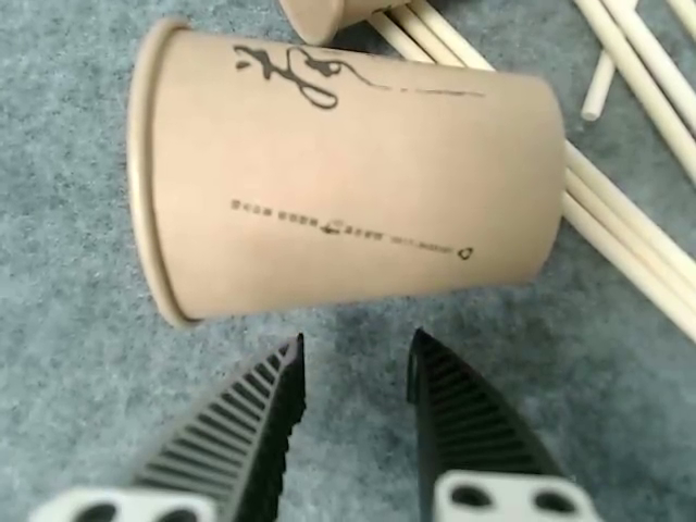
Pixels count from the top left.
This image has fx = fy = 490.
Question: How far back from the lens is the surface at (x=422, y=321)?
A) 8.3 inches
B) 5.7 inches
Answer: B

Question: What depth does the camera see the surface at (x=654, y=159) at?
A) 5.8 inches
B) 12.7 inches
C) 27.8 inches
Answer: A

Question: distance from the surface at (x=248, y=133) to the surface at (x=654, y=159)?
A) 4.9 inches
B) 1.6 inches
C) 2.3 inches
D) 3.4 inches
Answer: A

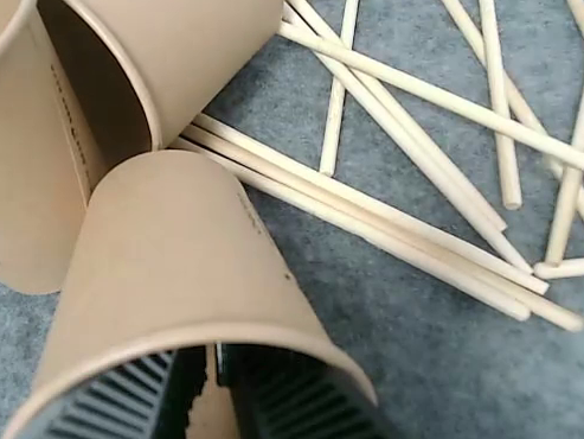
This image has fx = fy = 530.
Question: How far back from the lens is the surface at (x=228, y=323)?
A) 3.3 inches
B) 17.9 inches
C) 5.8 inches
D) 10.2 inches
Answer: A

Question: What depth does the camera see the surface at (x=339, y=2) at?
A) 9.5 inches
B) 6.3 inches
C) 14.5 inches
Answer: A

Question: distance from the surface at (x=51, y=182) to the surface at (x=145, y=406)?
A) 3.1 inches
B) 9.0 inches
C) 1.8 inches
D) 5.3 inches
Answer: A

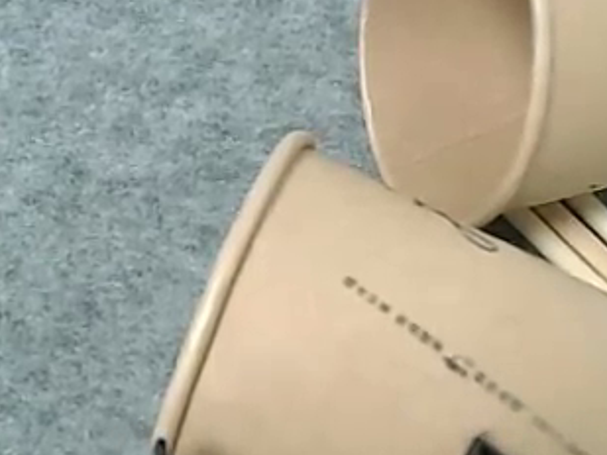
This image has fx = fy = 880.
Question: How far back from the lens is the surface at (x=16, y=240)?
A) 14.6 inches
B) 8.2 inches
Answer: B

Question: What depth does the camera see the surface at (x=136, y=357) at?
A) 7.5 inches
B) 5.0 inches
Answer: A

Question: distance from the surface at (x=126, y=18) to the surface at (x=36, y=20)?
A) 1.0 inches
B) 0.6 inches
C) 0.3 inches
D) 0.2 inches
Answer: A

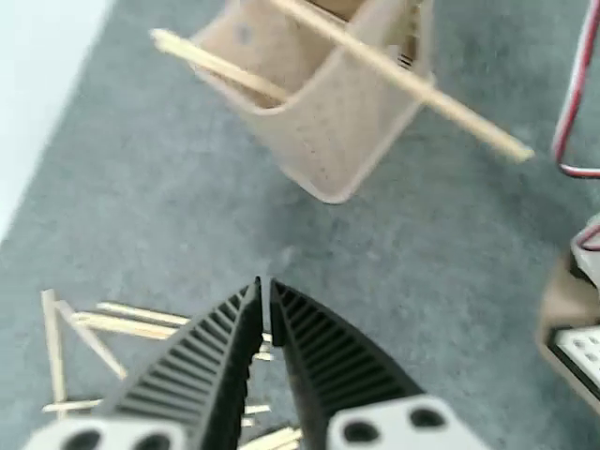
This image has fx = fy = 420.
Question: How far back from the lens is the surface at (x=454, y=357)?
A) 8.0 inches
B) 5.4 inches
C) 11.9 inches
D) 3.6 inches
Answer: C

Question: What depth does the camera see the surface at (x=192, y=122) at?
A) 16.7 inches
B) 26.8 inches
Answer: A

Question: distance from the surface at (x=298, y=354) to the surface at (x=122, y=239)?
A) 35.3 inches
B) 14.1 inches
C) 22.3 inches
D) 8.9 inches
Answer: B

